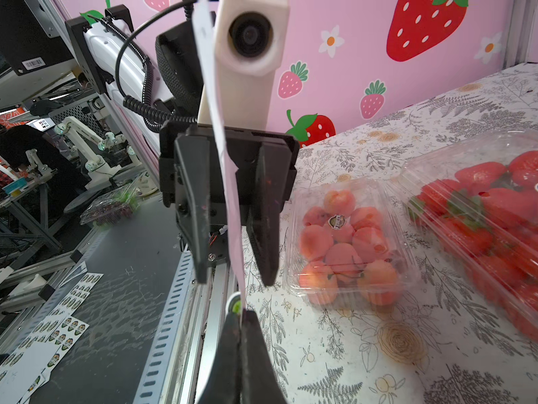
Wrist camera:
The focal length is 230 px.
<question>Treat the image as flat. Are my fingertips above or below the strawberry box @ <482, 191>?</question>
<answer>Below</answer>
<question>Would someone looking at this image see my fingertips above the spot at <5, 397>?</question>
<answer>Yes</answer>
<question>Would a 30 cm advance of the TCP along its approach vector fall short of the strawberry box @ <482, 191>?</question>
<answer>No</answer>
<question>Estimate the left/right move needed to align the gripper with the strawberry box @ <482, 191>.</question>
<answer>25.9 cm to the right</answer>
